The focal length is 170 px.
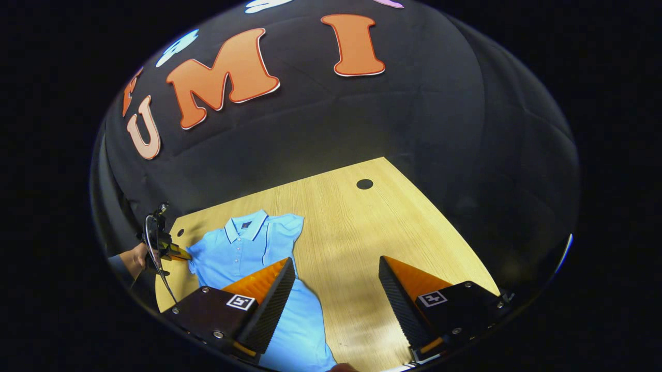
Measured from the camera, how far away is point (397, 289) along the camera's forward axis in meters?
0.084

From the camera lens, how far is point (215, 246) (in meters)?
0.393

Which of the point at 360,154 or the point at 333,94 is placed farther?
the point at 360,154

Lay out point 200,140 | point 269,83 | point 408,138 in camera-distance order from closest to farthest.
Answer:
point 269,83, point 200,140, point 408,138

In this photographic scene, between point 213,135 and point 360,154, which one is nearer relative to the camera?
point 213,135

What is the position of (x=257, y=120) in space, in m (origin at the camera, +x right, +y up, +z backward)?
(-0.212, 0.226, -0.403)

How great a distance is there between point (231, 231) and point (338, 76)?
0.598m

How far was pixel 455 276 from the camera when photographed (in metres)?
0.196

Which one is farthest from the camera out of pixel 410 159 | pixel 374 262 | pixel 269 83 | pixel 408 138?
pixel 410 159

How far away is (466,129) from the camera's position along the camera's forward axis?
1.416 ft

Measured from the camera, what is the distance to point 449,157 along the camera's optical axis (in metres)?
0.529

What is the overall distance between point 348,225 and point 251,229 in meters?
0.277

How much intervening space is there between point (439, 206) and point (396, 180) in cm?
40.6

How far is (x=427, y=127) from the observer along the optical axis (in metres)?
0.503

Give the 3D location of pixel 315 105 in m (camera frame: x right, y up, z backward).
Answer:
(-0.047, 0.270, -0.411)

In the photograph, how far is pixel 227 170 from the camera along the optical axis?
0.496 meters

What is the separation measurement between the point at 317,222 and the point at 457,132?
60.7cm

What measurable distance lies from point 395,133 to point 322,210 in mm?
390

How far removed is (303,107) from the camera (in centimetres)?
40.8

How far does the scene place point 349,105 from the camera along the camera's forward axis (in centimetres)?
42.7

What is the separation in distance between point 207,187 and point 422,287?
0.709 metres

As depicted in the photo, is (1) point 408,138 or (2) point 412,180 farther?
(2) point 412,180

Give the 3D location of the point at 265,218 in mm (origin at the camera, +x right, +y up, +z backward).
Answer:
(-196, -94, -454)
